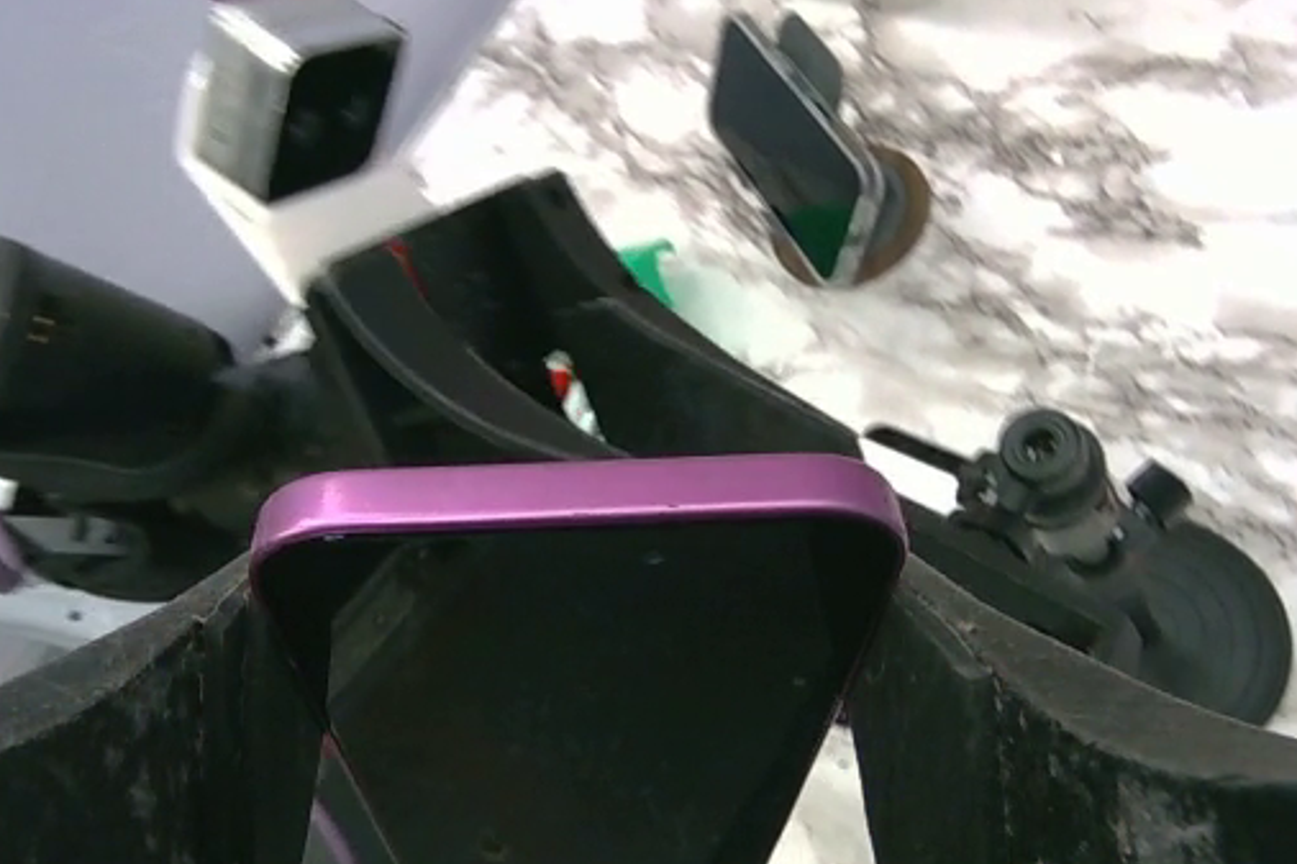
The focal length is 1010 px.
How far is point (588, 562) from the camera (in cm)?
10.9
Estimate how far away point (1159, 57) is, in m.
0.531
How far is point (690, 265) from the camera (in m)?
0.628
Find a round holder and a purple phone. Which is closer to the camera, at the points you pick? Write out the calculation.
Round holder: pixel (906, 216), depth ≈ 56.1 cm
Purple phone: pixel (575, 667), depth ≈ 12.5 cm
Comparison: 12.5 < 56.1
Answer: purple phone
